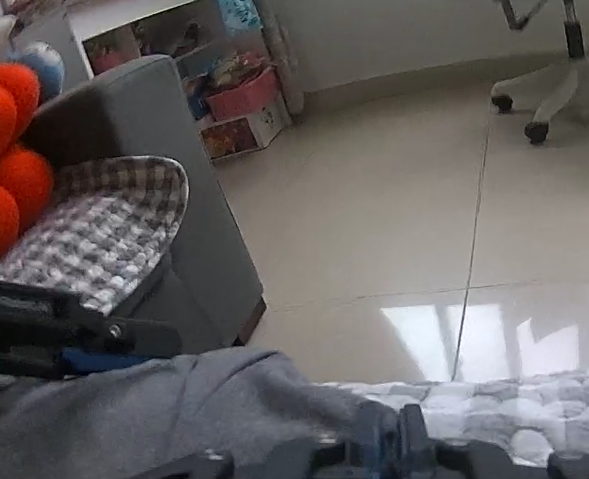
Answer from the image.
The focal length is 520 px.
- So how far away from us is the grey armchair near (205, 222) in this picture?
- Estimated at 0.86 m.
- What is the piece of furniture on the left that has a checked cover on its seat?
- It is an armchair.
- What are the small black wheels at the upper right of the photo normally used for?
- They are normally used to let a chair roll across the floor.
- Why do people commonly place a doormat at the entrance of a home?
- A doormat allows people to wipe dirt and moisture from their shoes before entering.
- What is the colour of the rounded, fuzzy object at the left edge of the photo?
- Bright orange-red.
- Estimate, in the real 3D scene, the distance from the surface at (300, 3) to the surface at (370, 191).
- 1.13 m or so.
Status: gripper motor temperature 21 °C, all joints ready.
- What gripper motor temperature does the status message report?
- 21 °C.
